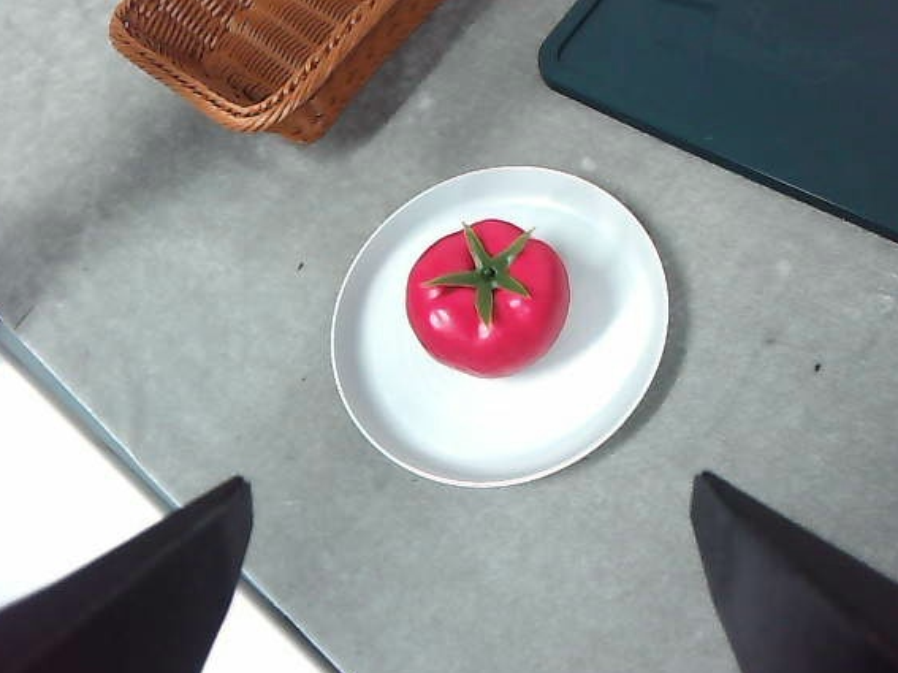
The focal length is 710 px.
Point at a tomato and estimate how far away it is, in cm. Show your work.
Position in the image: (488, 287)
Edges: (432, 355), (544, 243)
Apparent size = sqrt((544 - 432)^2 + (355 - 243)^2) = 158 px
Physical size: about 7.7 cm
Depth = focal length * physical size / apparent size = 710 * 7.7 / 158 = 34.6 cm
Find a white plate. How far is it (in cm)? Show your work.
Position in the image: (461, 429)
Edges: (333, 326), (665, 326)
Apparent size = 665 - 333 = 332 px
Physical size: about 18.4 cm
Depth = focal length * physical size / apparent size = 710 * 18.4 / 332 = 39.3 cm
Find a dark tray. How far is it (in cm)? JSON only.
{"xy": [805, 67], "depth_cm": 40.2}
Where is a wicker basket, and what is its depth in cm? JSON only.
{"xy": [266, 35], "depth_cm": 53.1}
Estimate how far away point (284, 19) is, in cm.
53.1
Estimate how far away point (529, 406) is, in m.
0.37
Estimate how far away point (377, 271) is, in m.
0.43
